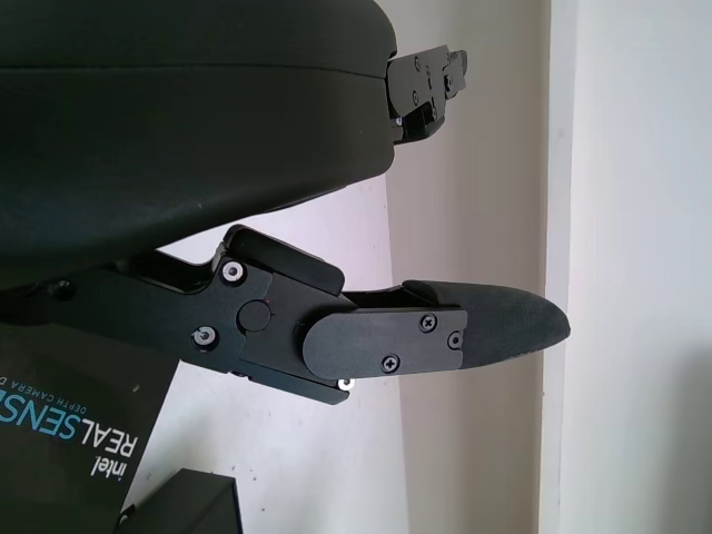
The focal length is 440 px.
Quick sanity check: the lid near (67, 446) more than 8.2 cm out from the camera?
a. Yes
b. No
a.

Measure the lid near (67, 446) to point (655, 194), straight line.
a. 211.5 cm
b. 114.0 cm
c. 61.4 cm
c.

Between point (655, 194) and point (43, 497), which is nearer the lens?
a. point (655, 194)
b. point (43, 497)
b.

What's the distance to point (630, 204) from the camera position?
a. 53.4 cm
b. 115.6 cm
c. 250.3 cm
a.

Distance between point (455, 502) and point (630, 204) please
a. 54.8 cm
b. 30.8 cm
a.

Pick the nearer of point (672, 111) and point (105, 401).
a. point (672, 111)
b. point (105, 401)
b.

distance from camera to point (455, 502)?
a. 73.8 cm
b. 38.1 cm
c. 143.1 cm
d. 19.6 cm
a.

